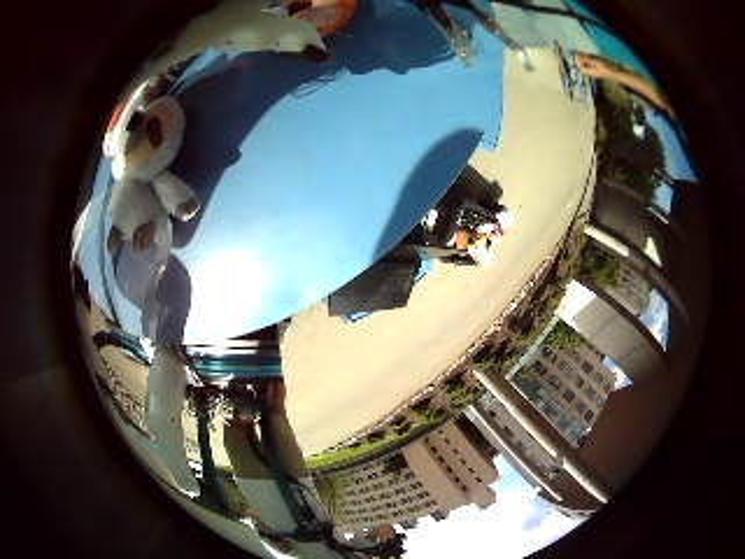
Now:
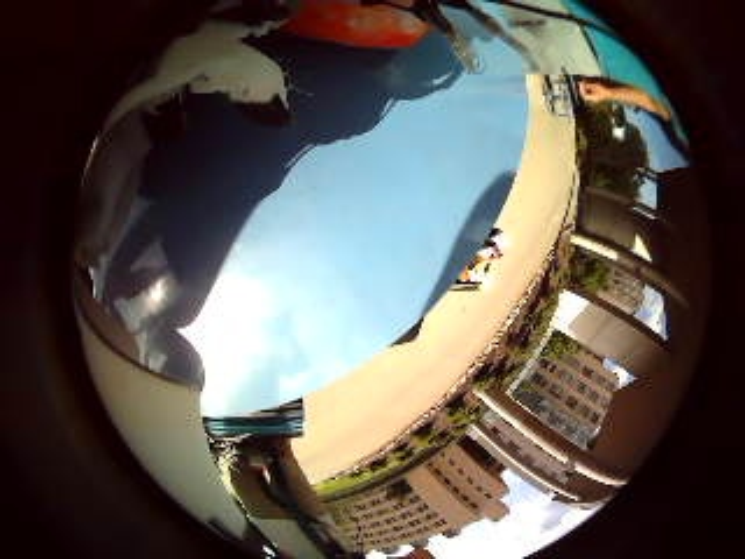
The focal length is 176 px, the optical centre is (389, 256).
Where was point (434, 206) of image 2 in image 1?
[373, 151]
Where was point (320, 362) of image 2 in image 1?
[280, 284]
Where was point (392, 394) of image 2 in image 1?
[391, 365]
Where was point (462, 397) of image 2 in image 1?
[460, 375]
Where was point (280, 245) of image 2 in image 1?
[247, 180]
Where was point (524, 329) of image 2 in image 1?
[529, 314]
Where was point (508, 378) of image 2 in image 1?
[508, 362]
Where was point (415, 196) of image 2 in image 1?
[352, 142]
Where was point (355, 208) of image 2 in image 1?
[298, 152]
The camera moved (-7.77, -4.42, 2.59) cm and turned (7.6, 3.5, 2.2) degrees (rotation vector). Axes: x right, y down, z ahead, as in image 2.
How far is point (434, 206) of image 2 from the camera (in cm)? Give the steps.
Match in image 1: (373, 151)
Lens distortion: too large to triangulate
Depth: about 16.7 cm
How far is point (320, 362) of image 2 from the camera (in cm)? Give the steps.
Match in image 1: (280, 284)
Lens distortion: too large to triangulate
Depth: about 16.1 cm
